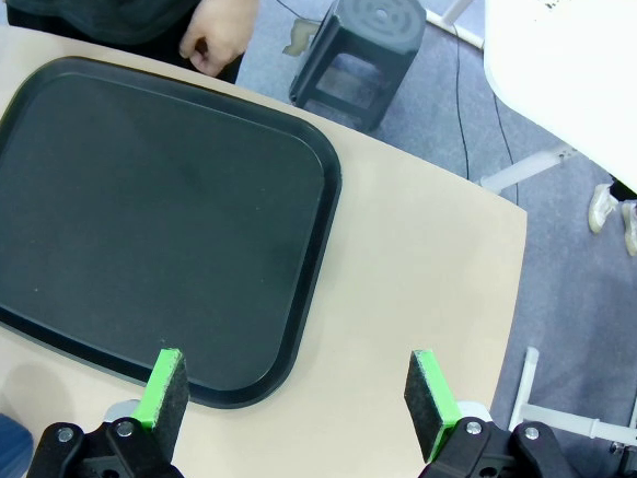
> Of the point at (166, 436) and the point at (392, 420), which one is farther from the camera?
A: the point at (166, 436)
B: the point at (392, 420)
B: the point at (392, 420)
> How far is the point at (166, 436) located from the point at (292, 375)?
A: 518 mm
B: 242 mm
B: 242 mm
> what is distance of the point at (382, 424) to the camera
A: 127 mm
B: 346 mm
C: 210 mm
B: 346 mm
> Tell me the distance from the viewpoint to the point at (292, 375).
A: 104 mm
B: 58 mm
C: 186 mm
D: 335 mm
D: 335 mm
